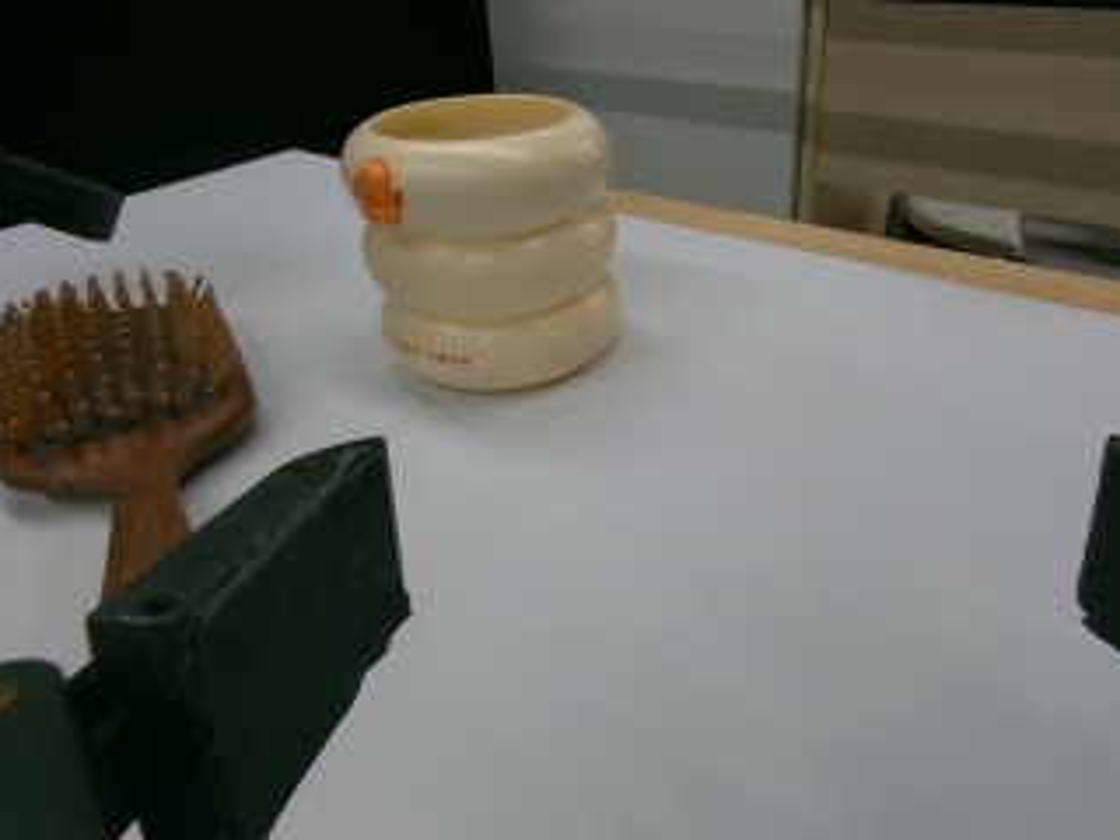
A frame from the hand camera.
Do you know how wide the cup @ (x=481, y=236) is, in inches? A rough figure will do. About 4 inches.
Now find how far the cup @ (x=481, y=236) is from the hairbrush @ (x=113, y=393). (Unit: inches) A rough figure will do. About 6 inches.
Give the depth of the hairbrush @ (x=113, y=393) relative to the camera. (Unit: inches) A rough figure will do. Looks like 11 inches.
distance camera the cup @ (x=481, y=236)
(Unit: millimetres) Its depth is about 275 millimetres.
